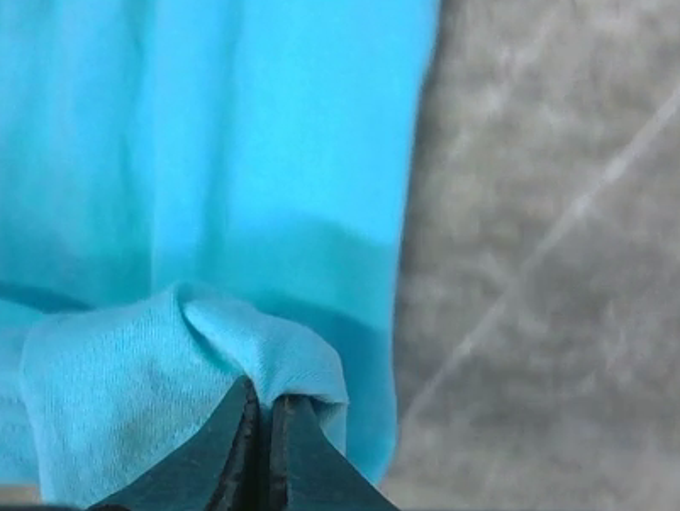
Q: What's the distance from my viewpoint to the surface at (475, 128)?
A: 20.5 centimetres
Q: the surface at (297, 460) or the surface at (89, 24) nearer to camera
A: the surface at (297, 460)
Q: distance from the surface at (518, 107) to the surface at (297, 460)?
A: 14.4 centimetres
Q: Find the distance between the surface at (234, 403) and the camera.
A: 12.2 centimetres
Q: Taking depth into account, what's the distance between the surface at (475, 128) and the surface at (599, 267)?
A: 5.7 centimetres
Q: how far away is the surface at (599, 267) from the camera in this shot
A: 20.8 centimetres
